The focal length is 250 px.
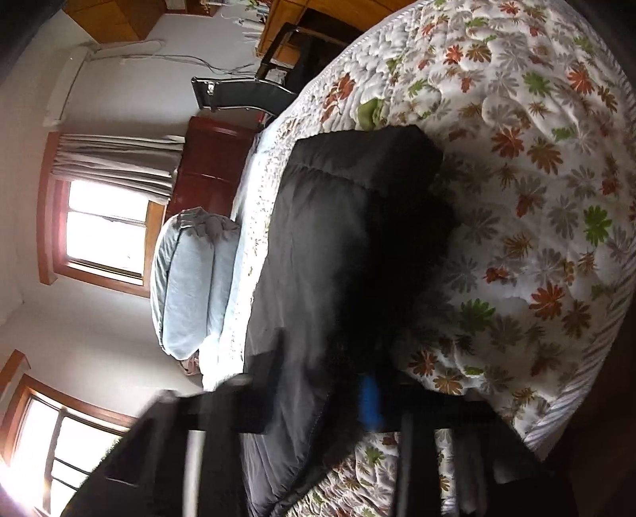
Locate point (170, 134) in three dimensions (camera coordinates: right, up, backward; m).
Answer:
(-1.264, 1.169, -1.583)

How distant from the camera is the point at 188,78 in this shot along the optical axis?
1449 mm

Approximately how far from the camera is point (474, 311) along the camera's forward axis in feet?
0.258

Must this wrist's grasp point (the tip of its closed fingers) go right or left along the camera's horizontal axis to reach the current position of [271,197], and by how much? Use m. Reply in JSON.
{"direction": "left", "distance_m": 0.093}

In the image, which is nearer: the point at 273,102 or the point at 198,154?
the point at 273,102

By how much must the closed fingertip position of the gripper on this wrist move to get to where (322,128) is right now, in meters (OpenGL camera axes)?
(0.004, 0.188, -0.100)

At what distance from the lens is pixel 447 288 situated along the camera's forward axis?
0.290ft

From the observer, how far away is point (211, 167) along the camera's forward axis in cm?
174.2

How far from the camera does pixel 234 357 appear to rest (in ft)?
2.568

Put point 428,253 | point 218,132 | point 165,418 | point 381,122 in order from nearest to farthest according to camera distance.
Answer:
point 165,418, point 428,253, point 381,122, point 218,132

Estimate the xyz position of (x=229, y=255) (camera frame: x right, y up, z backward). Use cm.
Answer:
(-40.7, 6.7, -108.0)

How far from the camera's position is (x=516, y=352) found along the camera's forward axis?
2.51 inches

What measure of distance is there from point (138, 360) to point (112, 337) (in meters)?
0.485

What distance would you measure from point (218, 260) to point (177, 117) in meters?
1.564

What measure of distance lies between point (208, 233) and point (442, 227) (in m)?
1.170

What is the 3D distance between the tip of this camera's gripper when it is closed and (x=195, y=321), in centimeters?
117.9

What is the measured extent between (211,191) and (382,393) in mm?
2077

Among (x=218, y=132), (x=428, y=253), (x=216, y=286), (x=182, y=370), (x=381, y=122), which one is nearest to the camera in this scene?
(x=428, y=253)

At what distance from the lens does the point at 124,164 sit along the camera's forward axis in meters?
1.400

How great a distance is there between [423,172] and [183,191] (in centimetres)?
215.0

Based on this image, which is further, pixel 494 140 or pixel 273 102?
pixel 273 102

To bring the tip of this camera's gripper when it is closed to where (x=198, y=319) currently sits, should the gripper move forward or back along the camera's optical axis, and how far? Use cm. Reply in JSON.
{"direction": "forward", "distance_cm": 98.5}

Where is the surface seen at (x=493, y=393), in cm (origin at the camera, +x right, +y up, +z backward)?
(6.7, -4.7, -6.7)

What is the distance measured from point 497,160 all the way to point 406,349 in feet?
0.309

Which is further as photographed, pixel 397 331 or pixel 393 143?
pixel 397 331

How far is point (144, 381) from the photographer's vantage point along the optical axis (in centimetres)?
175.5

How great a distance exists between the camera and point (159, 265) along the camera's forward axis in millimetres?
1082
